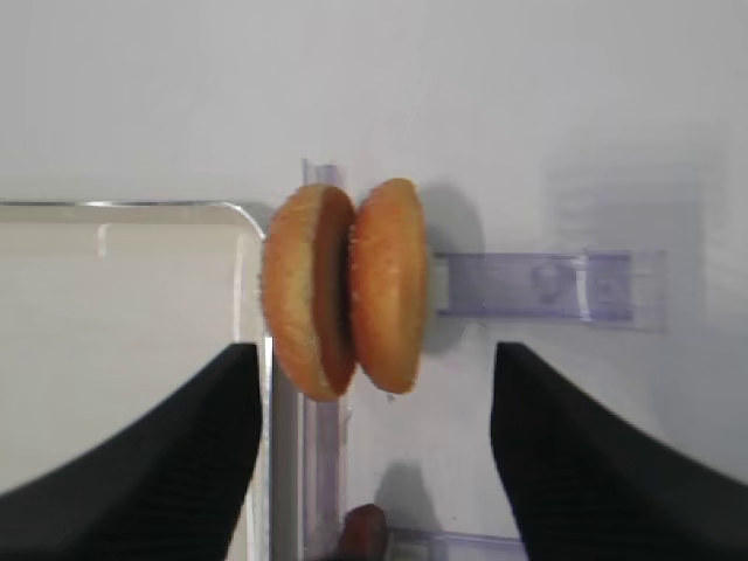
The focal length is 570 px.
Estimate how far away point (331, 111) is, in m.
0.316
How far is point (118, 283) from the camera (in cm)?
33.6
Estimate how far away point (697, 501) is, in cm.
6.3
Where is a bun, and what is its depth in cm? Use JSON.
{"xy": [305, 283], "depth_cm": 20.5}
